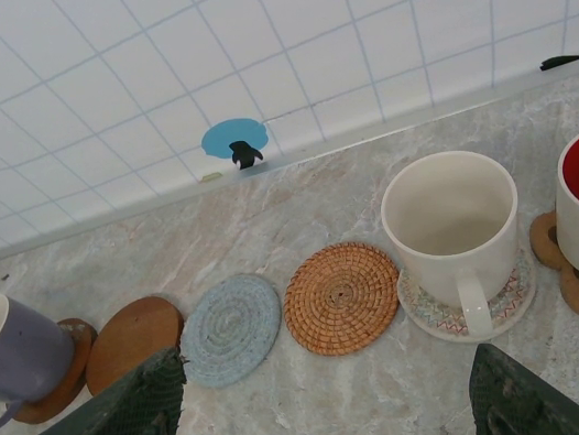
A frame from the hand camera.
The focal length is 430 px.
camera distance: the surface at 418,237 less than the surface at 257,291? Return a boolean. -> true
Please determine how far apart the surface at 174,116 and the surface at 257,291 are. Round it. -> Close to 25 cm.
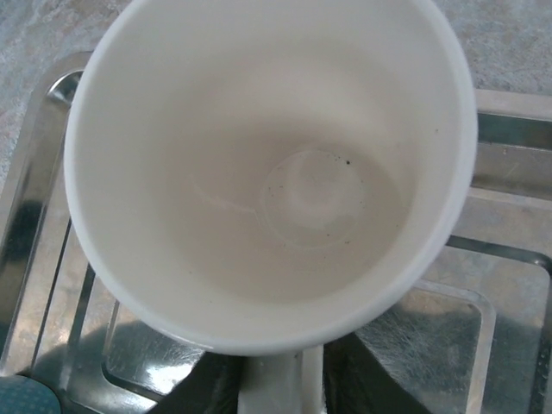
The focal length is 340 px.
camera distance: the surface at 312,236 less than the surface at 103,206? Return a boolean. -> false
Please determine how far apart the surface at 193,363 and the surface at 486,276 are. Round it. -> Close to 14 cm.
